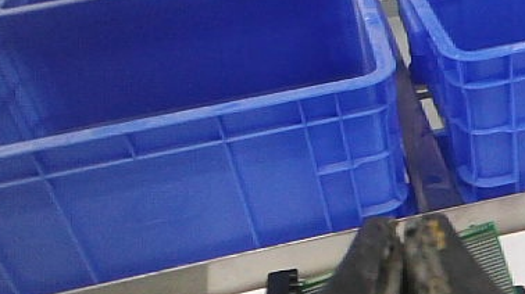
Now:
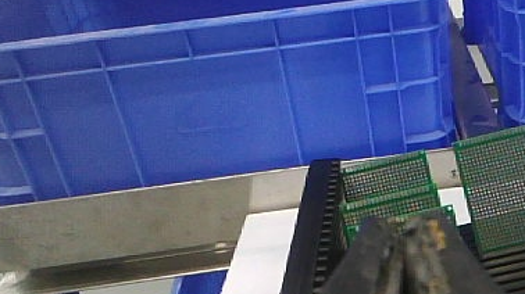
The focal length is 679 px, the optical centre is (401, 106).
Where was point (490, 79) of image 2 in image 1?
[442, 127]
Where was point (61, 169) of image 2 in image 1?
[8, 275]
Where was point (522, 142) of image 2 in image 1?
[477, 241]
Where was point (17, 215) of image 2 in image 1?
out of view
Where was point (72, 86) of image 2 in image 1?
[11, 195]
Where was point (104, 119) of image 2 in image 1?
[48, 223]
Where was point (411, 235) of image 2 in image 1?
on the gripper
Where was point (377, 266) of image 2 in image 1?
on the gripper
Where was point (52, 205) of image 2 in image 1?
out of view
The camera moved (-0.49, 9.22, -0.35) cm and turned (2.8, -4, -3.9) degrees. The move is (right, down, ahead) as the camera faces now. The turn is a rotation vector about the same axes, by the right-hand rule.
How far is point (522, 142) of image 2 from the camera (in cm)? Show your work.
Match in image 1: (477, 241)
Lens distortion: small
With the camera's turn undone = (477, 241) rotated by (-2.8, 4, 3.9) degrees = (516, 284)
Disparity in y = 284 - 142 = 142 px
Pixels from centre = 284 - 106 = 178 px
Depth = (focal length * move down - pixels from centre * move ahead) / disparity = (679 * 9.22 - 178 * (-0.35)) / 142 = (6260.38 - (-62.3)) / 142 = 6322.68 / 142 = 44.5 cm
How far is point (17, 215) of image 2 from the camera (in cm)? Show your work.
Match in image 1: out of view, so can't triangulate
Depth ~ 59.7 cm
